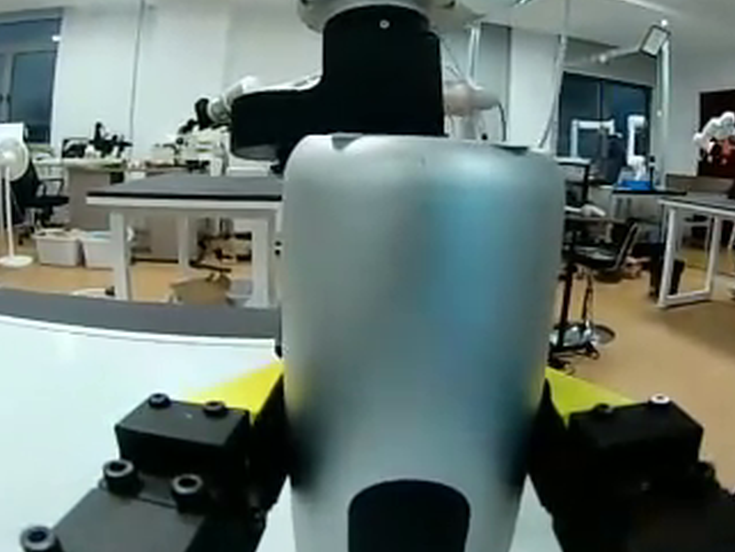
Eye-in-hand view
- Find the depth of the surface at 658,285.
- approx. 3.2 meters
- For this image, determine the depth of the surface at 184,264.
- approx. 2.7 meters
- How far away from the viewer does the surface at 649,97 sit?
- approx. 4.9 meters
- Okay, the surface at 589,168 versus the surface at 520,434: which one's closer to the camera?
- the surface at 520,434
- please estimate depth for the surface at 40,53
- approx. 4.3 meters
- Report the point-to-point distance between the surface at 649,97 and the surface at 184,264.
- approx. 5.5 meters
